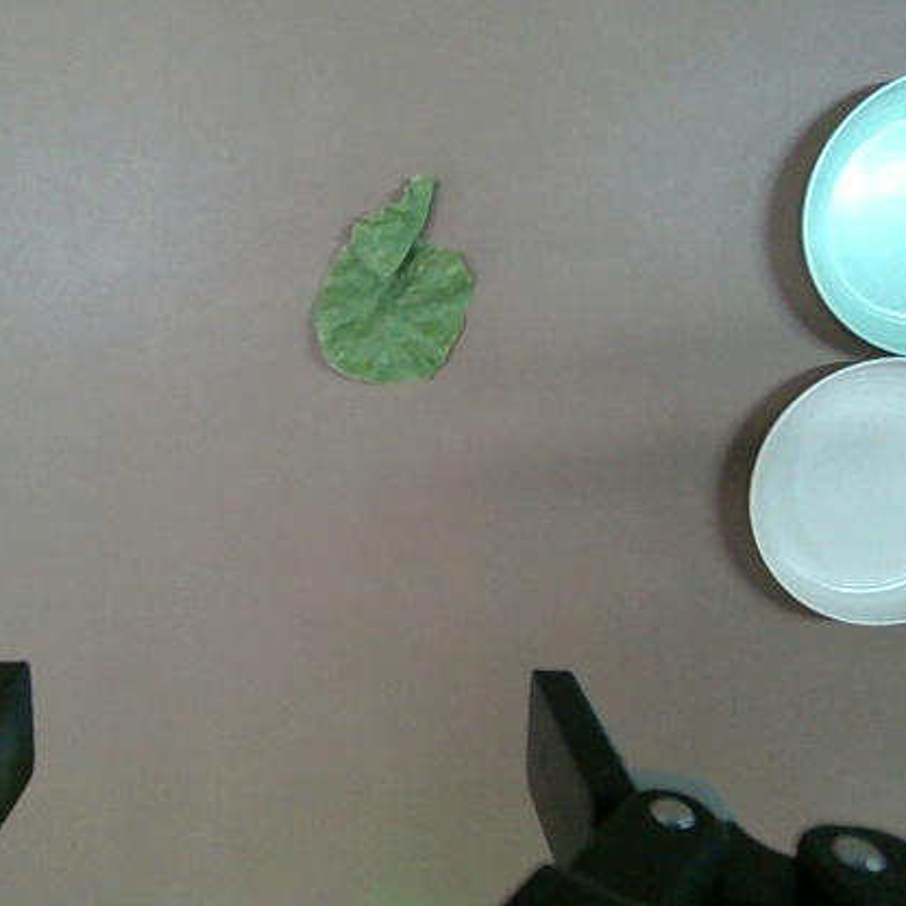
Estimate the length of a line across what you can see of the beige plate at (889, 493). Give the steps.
Real size: about 19.7 cm
Edge pixels: (886, 360), (886, 626)
Size in pixels = 626 - 360 = 266 px
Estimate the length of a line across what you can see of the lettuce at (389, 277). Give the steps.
Real size: about 10.0 cm
Edge pixels: (340, 253), (464, 315)
Size in pixels = sqrt((464 - 340)^2 + (315 - 253)^2) = 139 px
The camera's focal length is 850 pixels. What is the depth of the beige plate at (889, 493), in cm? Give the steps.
Distance from the camera = focal length * real size / size in pixels = 850 * 19.7 / 266 = 63.0 cm
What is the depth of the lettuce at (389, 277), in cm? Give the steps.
Distance from the camera = focal length * real size / size in pixels = 850 * 10.0 / 139 = 61.2 cm
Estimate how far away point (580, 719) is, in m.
0.130
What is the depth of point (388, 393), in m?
0.619
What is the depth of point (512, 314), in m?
0.611
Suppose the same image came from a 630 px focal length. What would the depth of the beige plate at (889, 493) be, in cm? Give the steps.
Distance from the camera = focal length * real size / size in pixels = 630 * 19.7 / 266 = 46.7 cm
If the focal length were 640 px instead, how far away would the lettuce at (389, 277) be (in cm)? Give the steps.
Distance from the camera = focal length * real size / size in pixels = 640 * 10.0 / 139 = 46.0 cm
